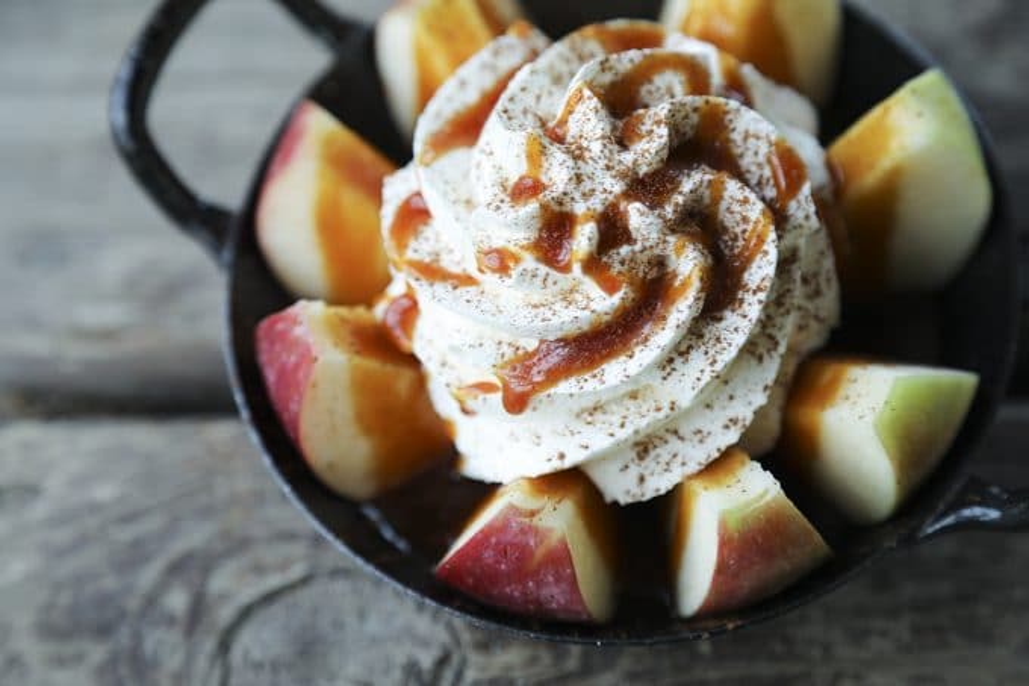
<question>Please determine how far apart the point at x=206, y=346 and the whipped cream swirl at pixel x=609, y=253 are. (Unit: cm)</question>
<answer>approximately 12.9 cm</answer>
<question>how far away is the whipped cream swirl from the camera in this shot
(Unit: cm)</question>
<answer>approximately 30.0 cm</answer>
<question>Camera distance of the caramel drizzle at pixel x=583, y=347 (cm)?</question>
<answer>approximately 30.1 cm</answer>
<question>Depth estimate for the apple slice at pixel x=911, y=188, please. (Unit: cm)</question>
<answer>approximately 31.7 cm</answer>
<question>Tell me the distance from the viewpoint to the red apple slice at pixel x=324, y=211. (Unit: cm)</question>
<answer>approximately 33.1 cm</answer>
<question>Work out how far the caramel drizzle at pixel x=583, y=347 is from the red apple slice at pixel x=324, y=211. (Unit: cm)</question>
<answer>approximately 6.6 cm</answer>
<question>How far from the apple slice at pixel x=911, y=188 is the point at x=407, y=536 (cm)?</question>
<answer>approximately 12.0 cm</answer>
